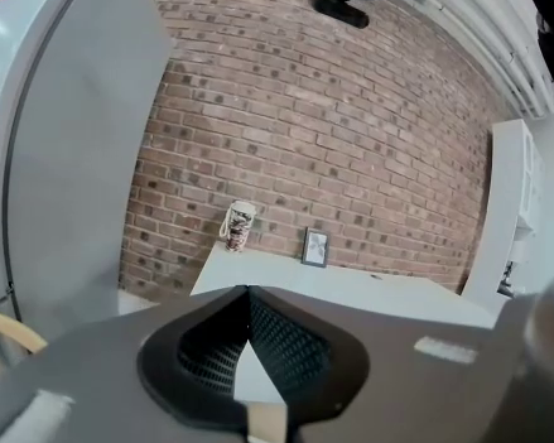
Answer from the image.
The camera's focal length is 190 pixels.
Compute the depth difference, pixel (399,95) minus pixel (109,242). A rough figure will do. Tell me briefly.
About 0.27 m.
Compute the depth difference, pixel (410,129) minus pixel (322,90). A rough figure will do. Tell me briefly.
About 0.12 m.
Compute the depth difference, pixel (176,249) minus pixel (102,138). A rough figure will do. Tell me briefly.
About 0.38 m.
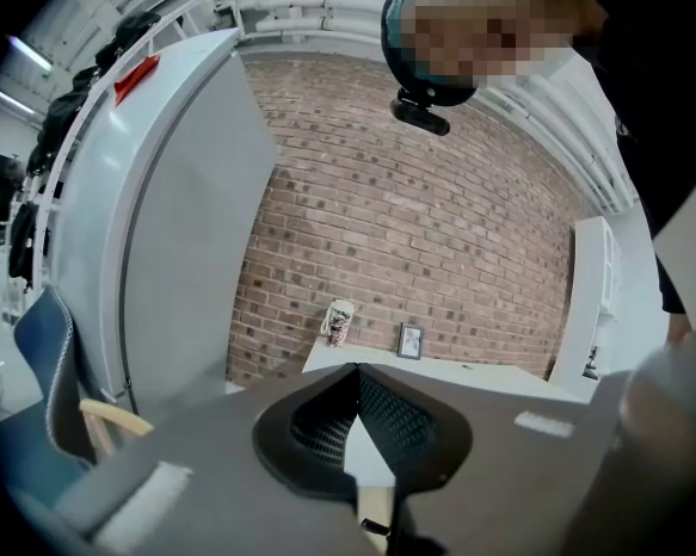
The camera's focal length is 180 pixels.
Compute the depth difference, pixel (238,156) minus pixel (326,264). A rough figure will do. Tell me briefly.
About -0.32 m.
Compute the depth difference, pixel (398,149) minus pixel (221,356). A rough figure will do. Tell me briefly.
About 0.13 m.
